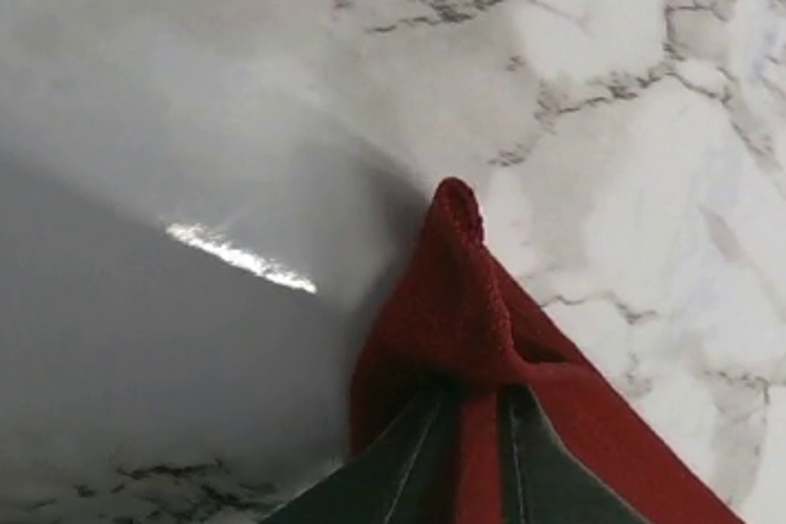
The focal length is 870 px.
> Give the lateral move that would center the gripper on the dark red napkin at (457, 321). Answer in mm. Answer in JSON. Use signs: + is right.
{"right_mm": -3}
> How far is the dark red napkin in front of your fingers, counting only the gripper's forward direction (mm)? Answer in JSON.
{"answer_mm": 8}
